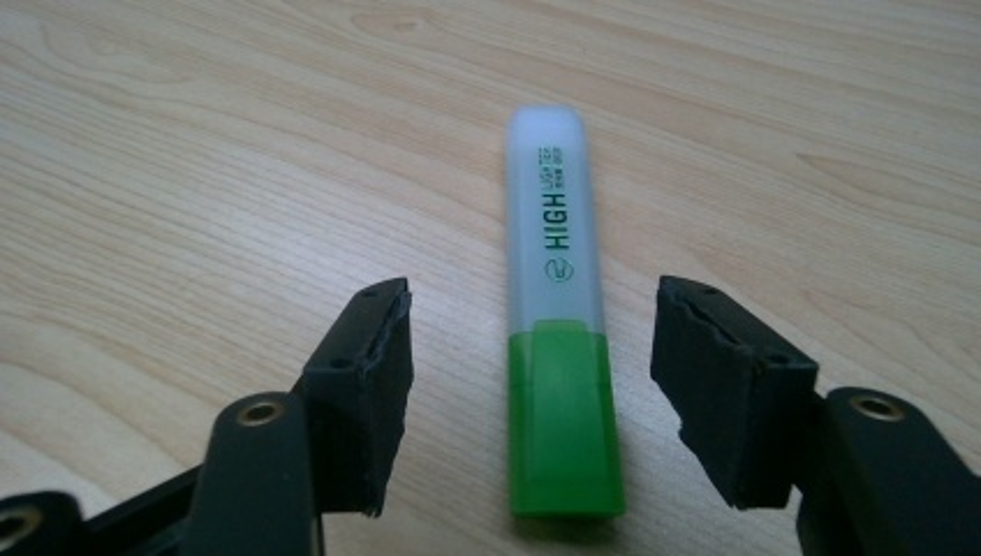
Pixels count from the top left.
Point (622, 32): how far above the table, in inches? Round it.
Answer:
0 inches
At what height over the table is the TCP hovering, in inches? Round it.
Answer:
1 inch
